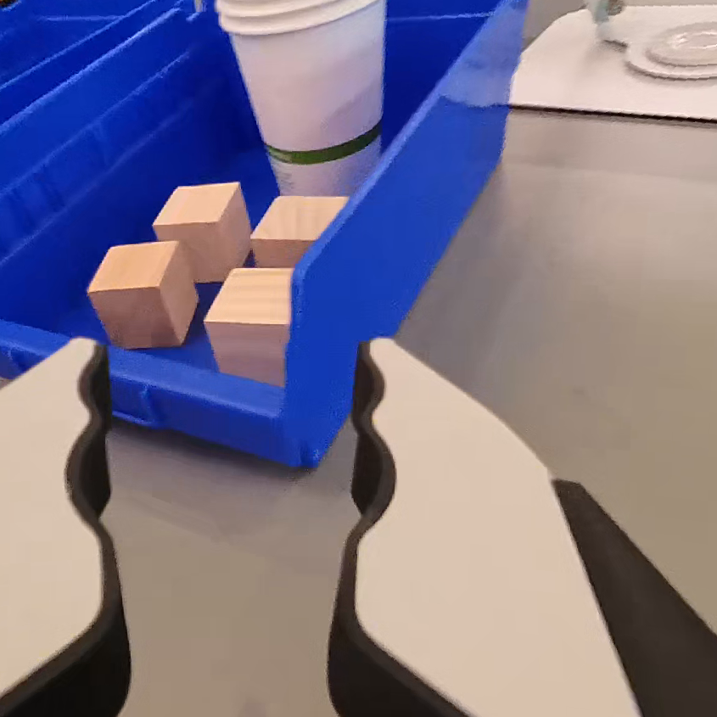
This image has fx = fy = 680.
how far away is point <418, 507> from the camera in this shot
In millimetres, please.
88 millimetres
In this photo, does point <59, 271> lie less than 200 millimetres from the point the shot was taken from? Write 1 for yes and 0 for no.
0
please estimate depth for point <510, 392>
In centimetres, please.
29.8 centimetres
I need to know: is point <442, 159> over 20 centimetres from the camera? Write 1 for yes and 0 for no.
1
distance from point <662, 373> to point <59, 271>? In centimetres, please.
29.7 centimetres
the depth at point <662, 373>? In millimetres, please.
299 millimetres
